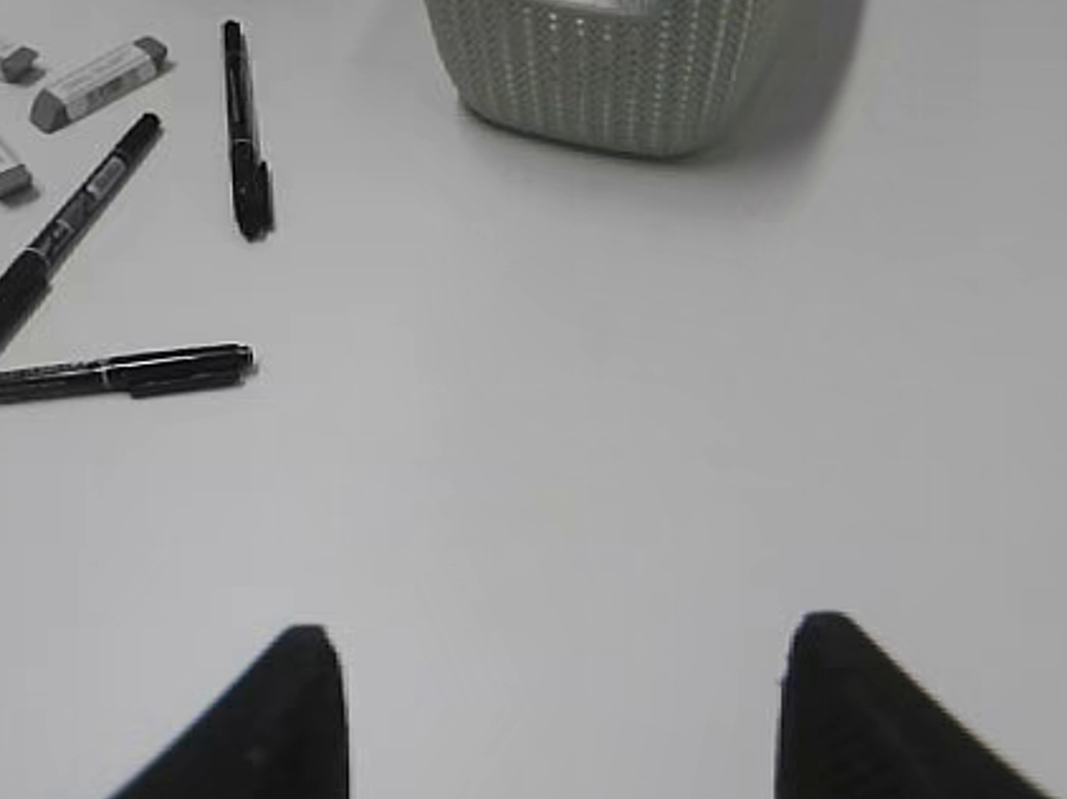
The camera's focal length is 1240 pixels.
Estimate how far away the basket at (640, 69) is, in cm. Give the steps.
True size ≈ 13.6 cm
Opposite edges: (433, 27), (780, 27)
Size in pixels = 780 − 433 = 347 px
Depth = focal length × true size ÷ size in pixels = 1240 × 13.6 ÷ 347 = 48.6 cm
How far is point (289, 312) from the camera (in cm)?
45.8
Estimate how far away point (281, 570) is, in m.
0.39
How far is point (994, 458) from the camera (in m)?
0.42
